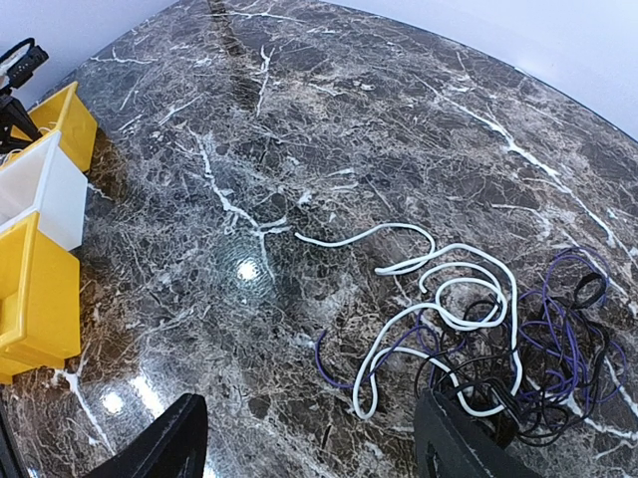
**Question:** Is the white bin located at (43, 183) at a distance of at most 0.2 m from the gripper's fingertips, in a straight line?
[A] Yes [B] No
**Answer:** B

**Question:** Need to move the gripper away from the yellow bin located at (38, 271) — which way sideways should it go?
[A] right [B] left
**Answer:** A

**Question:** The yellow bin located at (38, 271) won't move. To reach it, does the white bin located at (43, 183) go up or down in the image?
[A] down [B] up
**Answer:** A

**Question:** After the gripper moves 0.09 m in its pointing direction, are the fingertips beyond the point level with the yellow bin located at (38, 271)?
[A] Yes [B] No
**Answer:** B

